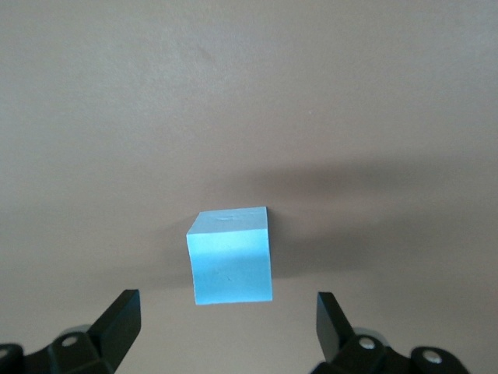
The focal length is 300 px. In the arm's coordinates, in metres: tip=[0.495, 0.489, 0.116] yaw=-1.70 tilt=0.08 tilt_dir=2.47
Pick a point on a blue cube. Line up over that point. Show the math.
Blue cube: at (231, 255)
Spot straight below the gripper: (239, 253)
Gap right in the picture ≈ -0.006 m
Gap up in the picture ≈ -0.003 m
Picture right, in the arm's axes = (cos(yaw), sin(yaw)) = (cos(-1.70), sin(-1.70)) = (-0.129, -0.992)
Picture up, in the arm's axes = (-sin(yaw), cos(yaw)) = (0.992, -0.129)
Move = gap right * picture right + gap up * picture up = -0.006 * (-0.129, -0.992) + (-0.003) * (0.992, -0.129) = (-0.002, 0.006) m
Target = tip + move = (0.495, 0.489) + (-0.002, 0.006) = (0.493, 0.495) m
Length of the move = sqrt((-0.002)^2 + 0.006^2) = 0.006 m
Lined up before the move (within 0.02 m)? 0.006 < 0.02, so yes
